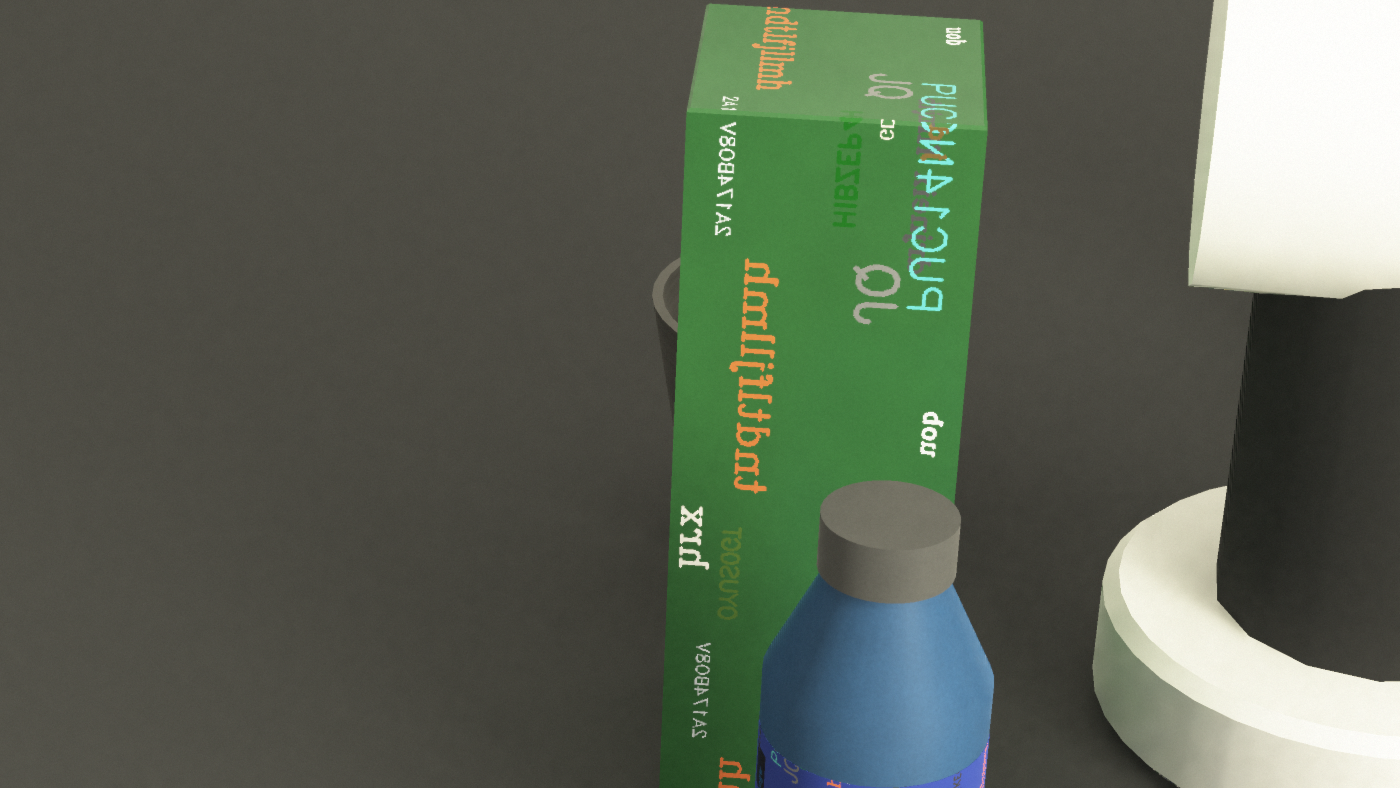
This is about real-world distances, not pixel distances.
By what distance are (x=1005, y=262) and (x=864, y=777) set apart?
45.1cm

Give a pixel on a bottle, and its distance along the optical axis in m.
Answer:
(878, 655), 0.646 m

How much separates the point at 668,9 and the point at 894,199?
617 millimetres

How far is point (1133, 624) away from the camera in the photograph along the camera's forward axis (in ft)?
2.618

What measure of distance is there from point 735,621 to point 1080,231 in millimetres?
401

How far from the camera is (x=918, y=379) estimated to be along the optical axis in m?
0.709

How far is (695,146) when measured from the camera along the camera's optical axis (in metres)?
0.686

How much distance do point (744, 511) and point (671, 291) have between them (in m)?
0.164

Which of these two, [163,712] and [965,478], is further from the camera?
[965,478]

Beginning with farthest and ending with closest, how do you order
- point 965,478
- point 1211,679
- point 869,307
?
point 965,478 > point 1211,679 > point 869,307

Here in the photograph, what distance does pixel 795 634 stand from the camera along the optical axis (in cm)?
65.9

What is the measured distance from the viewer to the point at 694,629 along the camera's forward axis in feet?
2.441

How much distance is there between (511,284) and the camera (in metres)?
1.046

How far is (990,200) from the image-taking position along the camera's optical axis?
3.694 feet

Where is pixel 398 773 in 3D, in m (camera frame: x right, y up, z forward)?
(-0.077, -0.097, 0.785)

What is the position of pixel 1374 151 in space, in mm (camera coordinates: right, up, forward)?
(155, 56, 701)

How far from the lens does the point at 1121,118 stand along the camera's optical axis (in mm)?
1203

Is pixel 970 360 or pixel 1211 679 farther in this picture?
pixel 970 360
